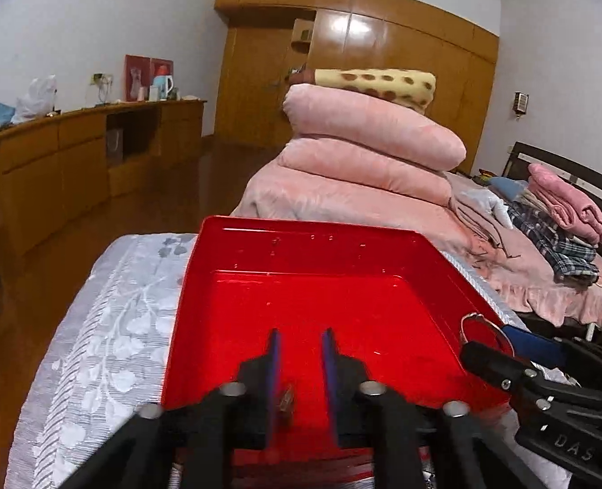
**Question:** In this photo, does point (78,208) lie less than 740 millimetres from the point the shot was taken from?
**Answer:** no

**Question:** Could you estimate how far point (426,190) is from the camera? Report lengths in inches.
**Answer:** 34.7 inches

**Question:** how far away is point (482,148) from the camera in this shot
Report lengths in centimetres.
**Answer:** 270.1 centimetres

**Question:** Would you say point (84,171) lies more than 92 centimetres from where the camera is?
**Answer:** yes

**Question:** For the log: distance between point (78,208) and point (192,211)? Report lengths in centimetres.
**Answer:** 71.8 centimetres

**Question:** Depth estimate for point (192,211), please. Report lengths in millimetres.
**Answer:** 1536 millimetres

